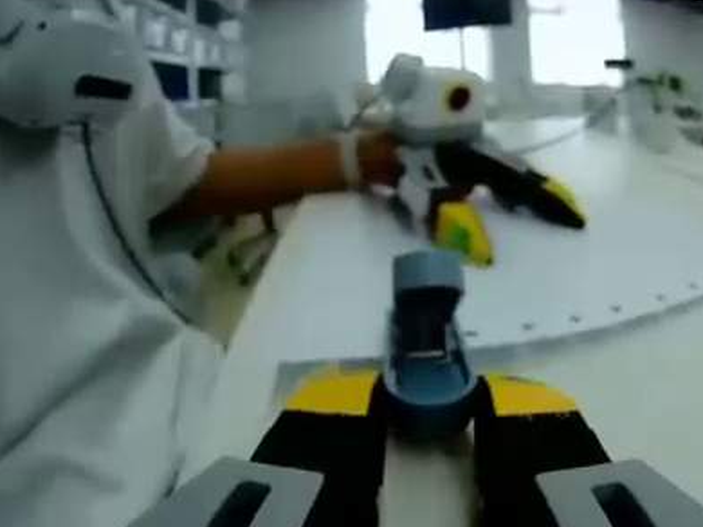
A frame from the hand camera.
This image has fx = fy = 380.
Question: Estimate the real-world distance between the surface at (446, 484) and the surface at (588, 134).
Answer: I'd say 84 centimeters.

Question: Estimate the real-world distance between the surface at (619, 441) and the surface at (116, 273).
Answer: I'd say 36 centimeters.

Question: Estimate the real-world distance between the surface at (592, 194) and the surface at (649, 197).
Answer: I'd say 6 centimeters.

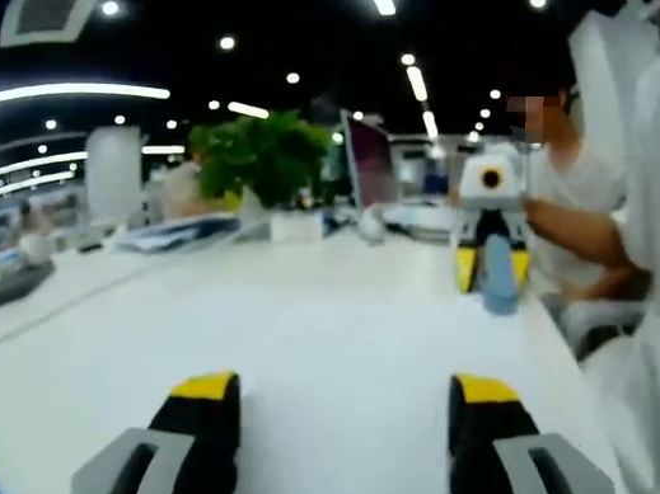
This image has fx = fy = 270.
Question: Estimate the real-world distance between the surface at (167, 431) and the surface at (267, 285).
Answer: I'd say 23 centimeters.

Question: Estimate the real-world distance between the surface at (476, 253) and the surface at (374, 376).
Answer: I'd say 17 centimeters.

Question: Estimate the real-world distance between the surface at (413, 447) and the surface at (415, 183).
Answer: I'd say 568 centimeters.

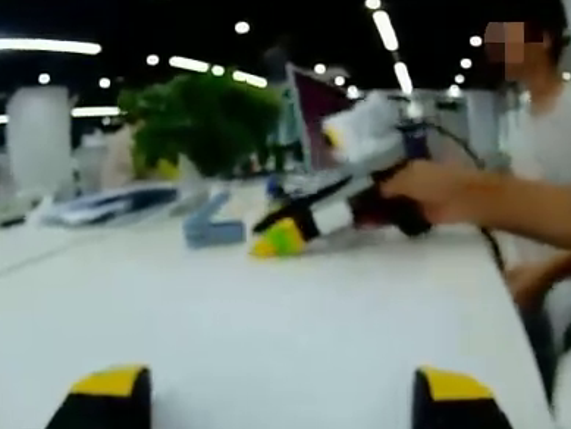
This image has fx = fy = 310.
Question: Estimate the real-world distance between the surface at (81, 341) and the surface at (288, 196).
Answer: I'd say 49 centimeters.

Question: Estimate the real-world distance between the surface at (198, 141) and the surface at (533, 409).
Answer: I'd say 52 centimeters.

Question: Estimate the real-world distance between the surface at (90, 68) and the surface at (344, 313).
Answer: I'd say 596 centimeters.

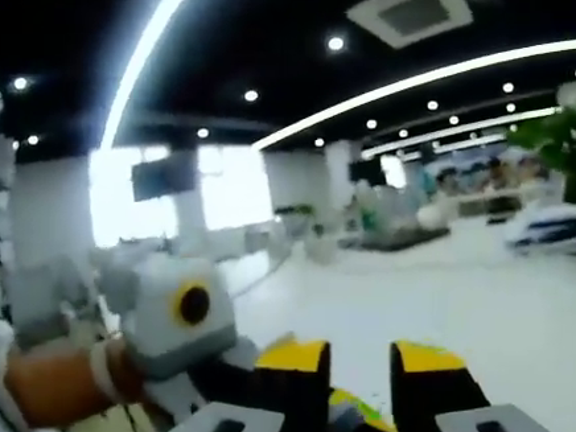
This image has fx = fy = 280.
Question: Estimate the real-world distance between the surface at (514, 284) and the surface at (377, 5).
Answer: I'd say 271 centimeters.

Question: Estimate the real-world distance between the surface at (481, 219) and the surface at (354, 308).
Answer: I'd say 79 centimeters.

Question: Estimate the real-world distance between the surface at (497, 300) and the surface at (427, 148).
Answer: I'd say 526 centimeters.

